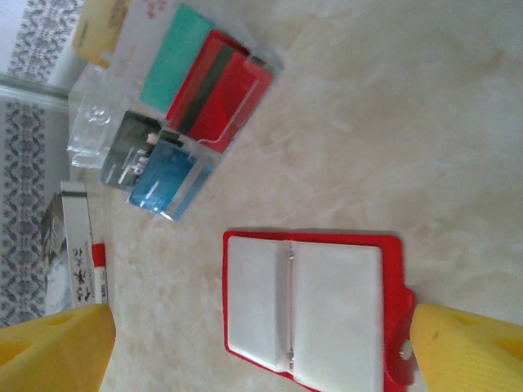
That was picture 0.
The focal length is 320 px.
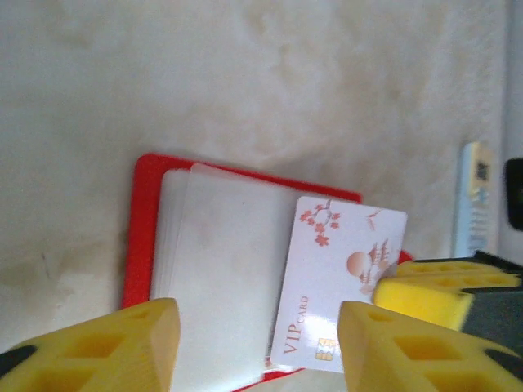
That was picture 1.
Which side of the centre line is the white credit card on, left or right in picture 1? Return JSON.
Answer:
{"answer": "right"}
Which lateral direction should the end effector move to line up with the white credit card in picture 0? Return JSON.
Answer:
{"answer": "left"}
